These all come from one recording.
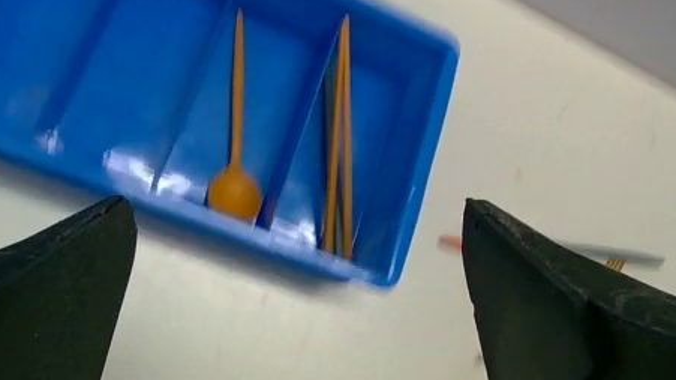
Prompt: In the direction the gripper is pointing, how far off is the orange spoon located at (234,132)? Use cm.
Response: about 21.5 centimetres

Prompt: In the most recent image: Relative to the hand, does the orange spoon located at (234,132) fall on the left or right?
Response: left

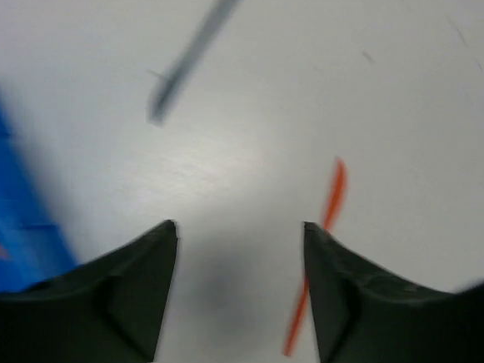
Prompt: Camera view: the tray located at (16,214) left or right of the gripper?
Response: left

